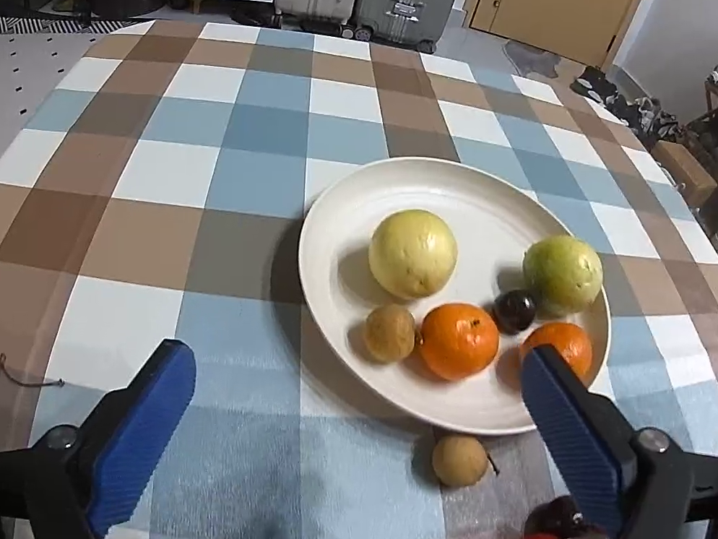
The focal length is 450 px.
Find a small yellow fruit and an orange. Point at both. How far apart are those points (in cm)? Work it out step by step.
Small yellow fruit: pixel (388, 331), depth ≈ 20.8 cm
Orange: pixel (460, 335), depth ≈ 20.4 cm
Difference across the image ≈ 3.5 cm
Depth difference = 20.8 − 20.4 = 0.4 cm
Total distance = √(difference across the image² + depth difference²) = √(3.5² + 0.4²) = 3.5 cm
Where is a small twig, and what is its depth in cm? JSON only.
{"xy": [10, 377], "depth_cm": 16.5}
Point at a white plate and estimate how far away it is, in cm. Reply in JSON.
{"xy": [492, 217], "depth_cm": 31.6}
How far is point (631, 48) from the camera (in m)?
2.38
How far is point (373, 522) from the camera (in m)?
0.17
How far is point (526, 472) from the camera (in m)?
0.19
